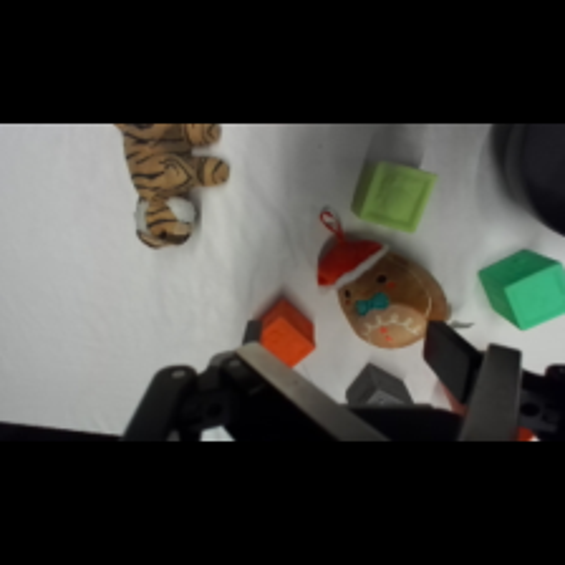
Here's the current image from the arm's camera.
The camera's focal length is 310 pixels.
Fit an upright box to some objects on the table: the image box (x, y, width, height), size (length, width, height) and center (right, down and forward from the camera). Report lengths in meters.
tiger plush toy: [116, 124, 114, 126]; [0.115, 0.083, 0.074]; [-0.099, -0.096, 0.303] m
teal green block: [353, 161, 86, 71]; [0.063, 0.055, 0.053]; [0.105, -0.087, 0.305] m
gingerbread plush toy: [318, 209, 131, 139]; [0.137, 0.085, 0.090]; [0.087, 0.002, 0.317] m

